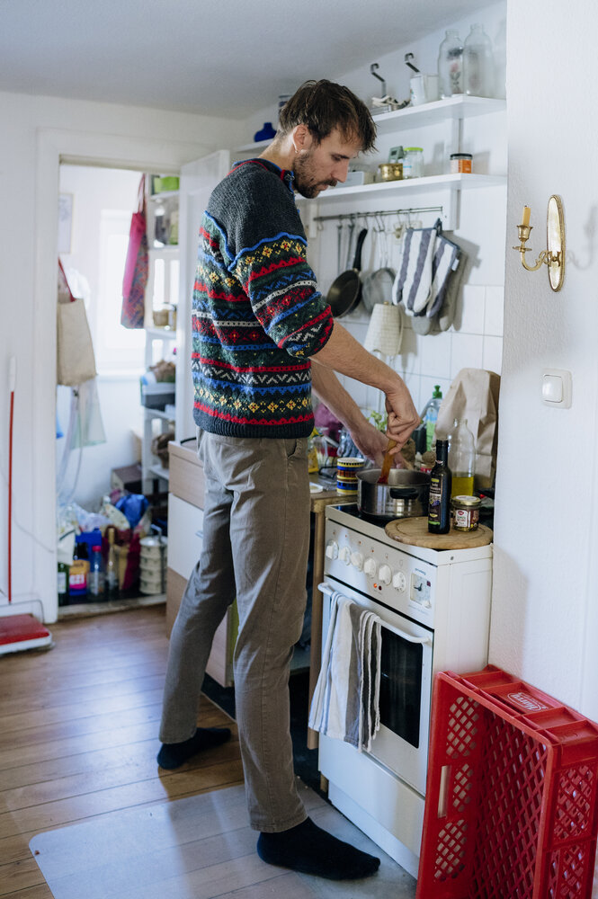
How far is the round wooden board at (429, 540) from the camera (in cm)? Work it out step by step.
Opposite edges: (385, 527), (492, 542)
True size ≈ 23.8 cm
Apparent size = √((492 - 385)² + (542 - 527)²) = 108 px
Focal length ≈ 880 px
Distance = focal length · true size / apparent size = 880 · 23.8 / 108 = 193.9 cm
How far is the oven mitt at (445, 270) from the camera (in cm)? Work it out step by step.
Opposite edges: (448, 238), (431, 318)
True size ≈ 24.2 cm
Apparent size = √((448 - 431)² + (318 - 238)²) = 82 px
Distance = focal length · true size / apparent size = 880 · 24.2 / 82 = 259.7 cm
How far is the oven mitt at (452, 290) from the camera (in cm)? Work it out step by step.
Opposite edges: (458, 247), (447, 330)
True size ≈ 25.4 cm
Apparent size = √((458 - 447)² + (330 - 247)²) = 84 px
Distance = focal length · true size / apparent size = 880 · 25.4 / 84 = 266.1 cm
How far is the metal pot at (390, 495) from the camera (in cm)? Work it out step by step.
Opposite edges: (357, 494), (428, 494)
True size ≈ 16.9 cm
Apparent size = 428 - 357 = 71 px
Distance = focal length · true size / apparent size = 880 · 16.9 / 71 = 209.5 cm
